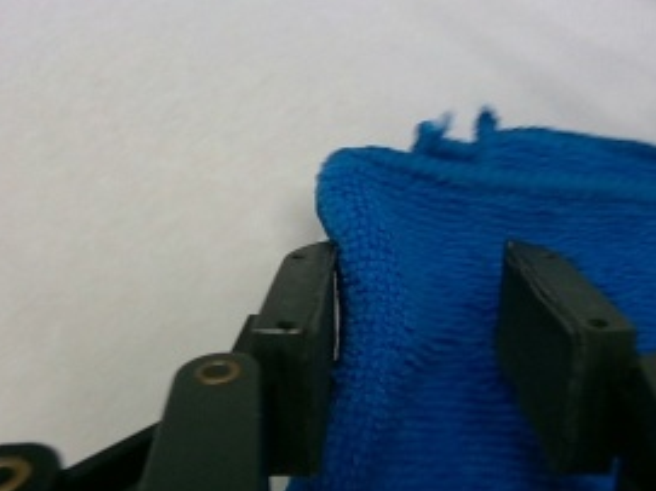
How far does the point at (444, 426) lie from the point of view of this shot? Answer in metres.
About 0.086 metres.
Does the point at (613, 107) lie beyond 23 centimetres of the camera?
Nope.
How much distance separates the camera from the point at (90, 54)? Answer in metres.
About 0.168 metres.
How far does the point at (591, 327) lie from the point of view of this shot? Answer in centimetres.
About 6.4 centimetres.
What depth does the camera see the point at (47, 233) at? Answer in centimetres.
About 13.7 centimetres.
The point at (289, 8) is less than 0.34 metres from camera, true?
Yep.
